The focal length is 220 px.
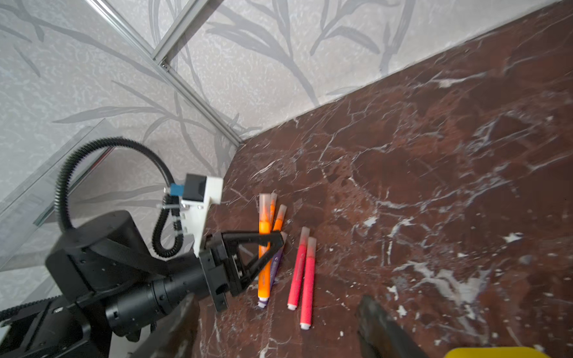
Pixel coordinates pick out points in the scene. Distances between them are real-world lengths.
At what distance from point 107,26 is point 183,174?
47.0 centimetres

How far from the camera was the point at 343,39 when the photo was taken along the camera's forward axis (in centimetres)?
55.4

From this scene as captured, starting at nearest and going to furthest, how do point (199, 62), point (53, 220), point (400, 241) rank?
point (400, 241)
point (53, 220)
point (199, 62)

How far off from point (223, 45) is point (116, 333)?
26.38 inches

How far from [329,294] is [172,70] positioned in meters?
0.807

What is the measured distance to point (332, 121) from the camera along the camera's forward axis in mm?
583

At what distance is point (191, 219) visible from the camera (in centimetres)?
25.8

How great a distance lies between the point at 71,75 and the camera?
1.813ft

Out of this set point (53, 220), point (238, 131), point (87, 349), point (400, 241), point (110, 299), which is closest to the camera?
point (87, 349)

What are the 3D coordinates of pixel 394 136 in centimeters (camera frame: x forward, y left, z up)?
(43.3, -20.6, 7.7)

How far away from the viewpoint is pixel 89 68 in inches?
23.00

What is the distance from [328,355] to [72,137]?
0.733m

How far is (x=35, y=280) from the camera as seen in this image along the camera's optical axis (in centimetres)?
45.5

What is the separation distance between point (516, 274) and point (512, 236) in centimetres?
3.9

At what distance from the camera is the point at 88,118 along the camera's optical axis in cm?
56.9

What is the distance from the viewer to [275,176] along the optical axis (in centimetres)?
60.4

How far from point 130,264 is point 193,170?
2.024ft

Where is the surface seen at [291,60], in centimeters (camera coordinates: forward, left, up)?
(62.6, -1.1, 31.7)

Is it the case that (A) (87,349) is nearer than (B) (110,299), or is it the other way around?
(A) (87,349)

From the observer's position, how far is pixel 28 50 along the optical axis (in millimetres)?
497

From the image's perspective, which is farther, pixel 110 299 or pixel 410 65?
pixel 410 65

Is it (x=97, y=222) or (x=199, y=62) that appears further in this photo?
(x=199, y=62)

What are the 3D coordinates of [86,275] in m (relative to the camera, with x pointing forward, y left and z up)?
(0.193, 0.187, -0.084)
